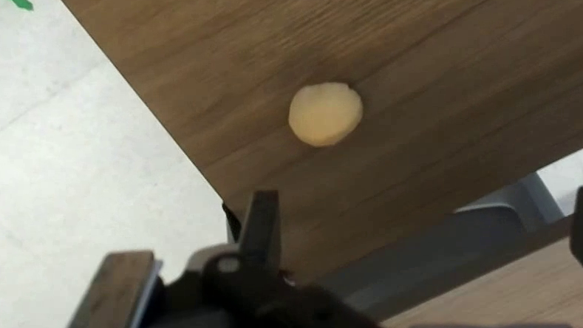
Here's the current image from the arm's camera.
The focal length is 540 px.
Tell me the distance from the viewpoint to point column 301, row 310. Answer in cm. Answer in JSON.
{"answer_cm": 9.2}
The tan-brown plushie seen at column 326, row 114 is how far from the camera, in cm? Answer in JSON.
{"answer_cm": 36.1}
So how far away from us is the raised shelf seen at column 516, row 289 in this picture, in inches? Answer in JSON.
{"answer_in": 12.3}
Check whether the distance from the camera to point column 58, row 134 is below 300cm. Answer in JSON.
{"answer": true}
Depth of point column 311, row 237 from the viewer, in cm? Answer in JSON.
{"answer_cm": 45.1}
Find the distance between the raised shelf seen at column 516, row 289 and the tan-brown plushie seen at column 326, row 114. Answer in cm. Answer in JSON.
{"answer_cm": 16.1}
